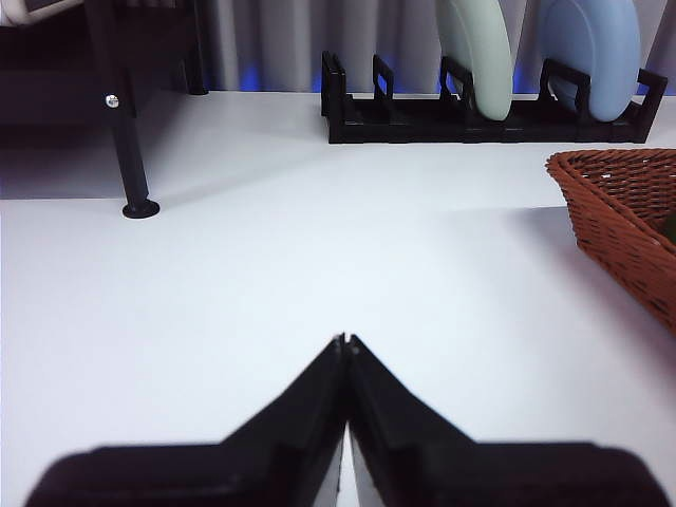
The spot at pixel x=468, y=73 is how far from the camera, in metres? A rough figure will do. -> 0.54 meters
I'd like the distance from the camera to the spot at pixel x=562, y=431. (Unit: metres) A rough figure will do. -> 0.24 meters
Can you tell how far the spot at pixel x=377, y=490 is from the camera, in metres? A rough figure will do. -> 0.08 meters
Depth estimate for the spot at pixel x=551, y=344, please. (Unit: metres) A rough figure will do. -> 0.29 meters
